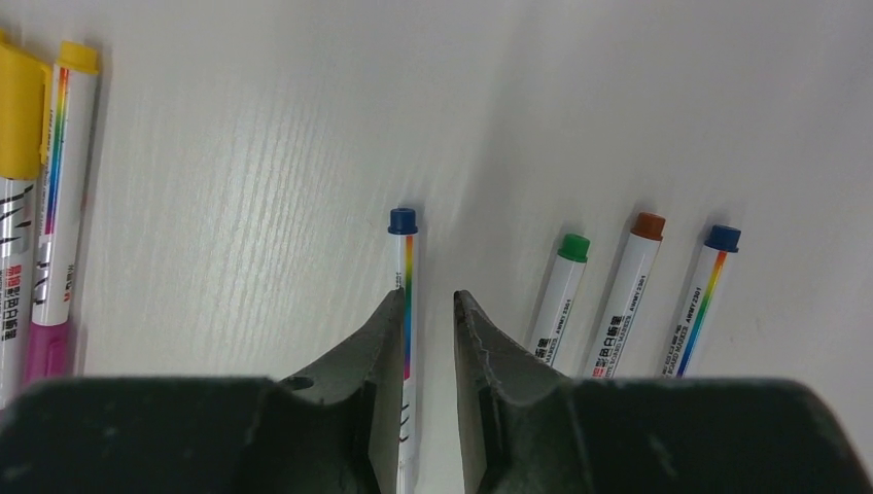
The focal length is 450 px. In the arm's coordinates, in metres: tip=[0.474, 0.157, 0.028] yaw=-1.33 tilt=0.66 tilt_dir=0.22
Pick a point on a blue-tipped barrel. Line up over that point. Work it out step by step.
Blue-tipped barrel: at (407, 278)
Spot straight below the gripper: (429, 283)
Gap right in the picture ~ -0.008 m
Gap up in the picture ~ 0.004 m
Picture right, in the arm's axes = (cos(yaw), sin(yaw)) = (cos(-1.33), sin(-1.33)) = (0.238, -0.971)
Picture up, in the arm's axes = (-sin(yaw), cos(yaw)) = (0.971, 0.238)
Move = gap right * picture right + gap up * picture up = -0.008 * (0.238, -0.971) + 0.004 * (0.971, 0.238) = (0.002, 0.009) m
Target = tip + move = (0.474, 0.157) + (0.002, 0.009) = (0.476, 0.166) m
Length of the move = sqrt(0.002**2 + 0.009**2) = 0.009 m
Lined up already (within 0.02 m)? 0.009 < 0.02, so yes
